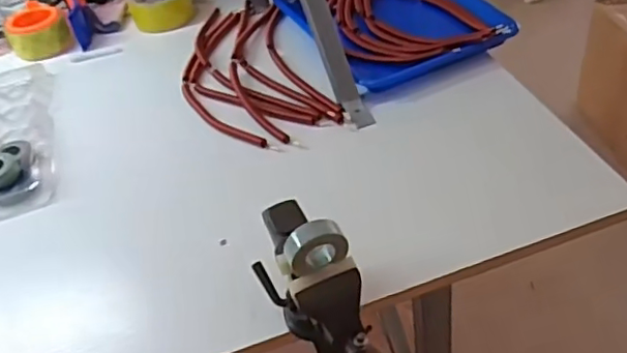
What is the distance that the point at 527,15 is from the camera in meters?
2.274

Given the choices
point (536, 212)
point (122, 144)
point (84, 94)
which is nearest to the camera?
point (536, 212)

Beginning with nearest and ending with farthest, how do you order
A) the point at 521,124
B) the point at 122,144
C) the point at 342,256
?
the point at 342,256
the point at 521,124
the point at 122,144

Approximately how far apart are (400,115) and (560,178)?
20.0 cm

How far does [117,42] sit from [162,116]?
0.825ft

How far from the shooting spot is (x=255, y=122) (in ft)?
2.470

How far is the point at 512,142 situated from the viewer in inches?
27.10

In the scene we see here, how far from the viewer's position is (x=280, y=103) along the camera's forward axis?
2.542 feet

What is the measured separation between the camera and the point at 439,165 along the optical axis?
2.293 feet

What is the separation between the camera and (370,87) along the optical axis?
2.564 ft

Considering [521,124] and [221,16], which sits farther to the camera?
[221,16]

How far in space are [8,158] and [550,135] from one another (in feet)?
2.015

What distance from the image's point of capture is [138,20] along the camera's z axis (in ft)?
3.287

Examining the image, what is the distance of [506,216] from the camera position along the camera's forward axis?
64.2cm

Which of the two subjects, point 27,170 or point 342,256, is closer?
point 342,256

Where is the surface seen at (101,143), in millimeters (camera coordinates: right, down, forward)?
(-254, -40, 771)

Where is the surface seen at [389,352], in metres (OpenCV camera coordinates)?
(0.120, 0.276, 0.976)

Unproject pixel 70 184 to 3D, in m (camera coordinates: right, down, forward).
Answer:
(-0.276, 0.009, 0.734)

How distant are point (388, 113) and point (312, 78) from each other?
0.437 ft

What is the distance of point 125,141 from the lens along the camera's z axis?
0.770 m

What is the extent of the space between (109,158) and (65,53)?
30.3cm

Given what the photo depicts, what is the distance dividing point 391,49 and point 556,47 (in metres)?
1.677

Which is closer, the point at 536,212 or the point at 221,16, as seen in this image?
the point at 536,212
